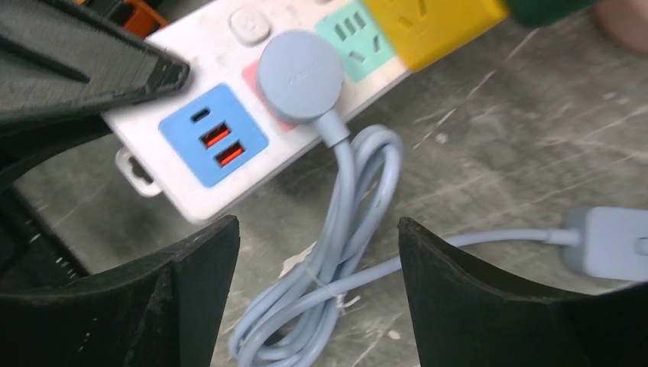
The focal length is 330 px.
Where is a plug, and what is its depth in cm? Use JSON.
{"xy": [608, 256], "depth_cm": 20.4}
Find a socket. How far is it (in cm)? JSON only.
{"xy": [347, 28], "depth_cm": 15.5}
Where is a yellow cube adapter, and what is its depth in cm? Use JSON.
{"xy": [428, 27], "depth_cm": 13.5}
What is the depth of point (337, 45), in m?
0.153
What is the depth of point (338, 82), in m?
0.137
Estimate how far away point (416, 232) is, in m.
0.119
